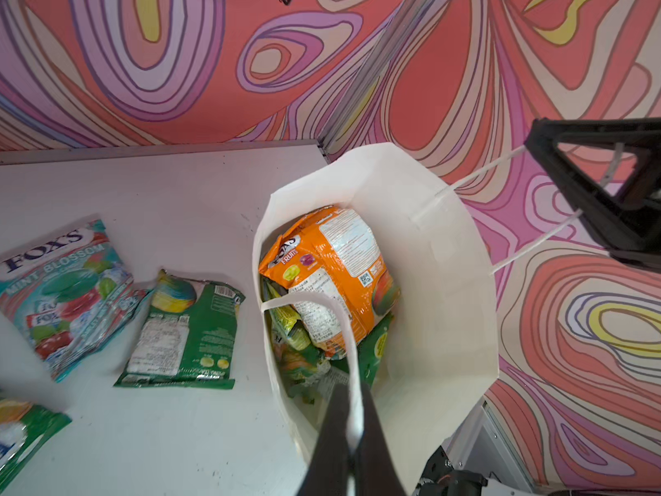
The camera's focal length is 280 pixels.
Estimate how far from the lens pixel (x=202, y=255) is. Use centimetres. 49.4
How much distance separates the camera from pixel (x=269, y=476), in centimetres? 40.7
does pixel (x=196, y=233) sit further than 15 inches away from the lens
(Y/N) Y
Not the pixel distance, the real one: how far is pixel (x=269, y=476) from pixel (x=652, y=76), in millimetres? 768
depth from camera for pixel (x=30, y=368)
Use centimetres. 33.7
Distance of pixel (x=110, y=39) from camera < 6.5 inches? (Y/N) N
